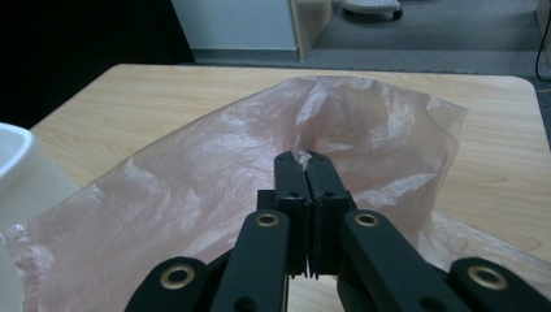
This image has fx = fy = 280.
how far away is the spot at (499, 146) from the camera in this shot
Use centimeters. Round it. 30 cm
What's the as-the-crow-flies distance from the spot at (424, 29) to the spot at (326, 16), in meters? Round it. 0.61 m
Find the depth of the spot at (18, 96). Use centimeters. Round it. 126 cm
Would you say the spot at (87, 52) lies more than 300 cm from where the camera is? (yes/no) no
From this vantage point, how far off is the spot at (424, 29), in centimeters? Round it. 158 cm
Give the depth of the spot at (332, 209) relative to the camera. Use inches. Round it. 3 in
